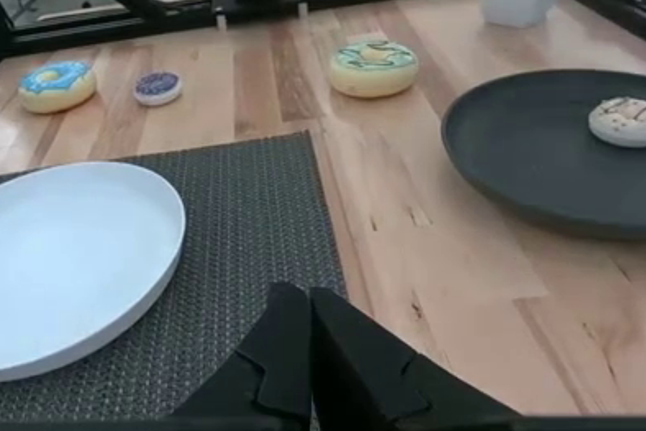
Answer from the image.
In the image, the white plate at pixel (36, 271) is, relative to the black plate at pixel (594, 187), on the left.
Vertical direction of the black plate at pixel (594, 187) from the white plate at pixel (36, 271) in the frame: up
